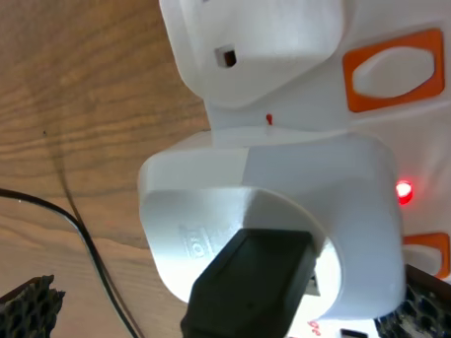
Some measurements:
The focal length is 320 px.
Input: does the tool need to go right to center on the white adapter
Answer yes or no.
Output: yes
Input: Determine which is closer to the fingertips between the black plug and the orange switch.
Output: the black plug
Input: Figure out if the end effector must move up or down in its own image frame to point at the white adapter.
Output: up
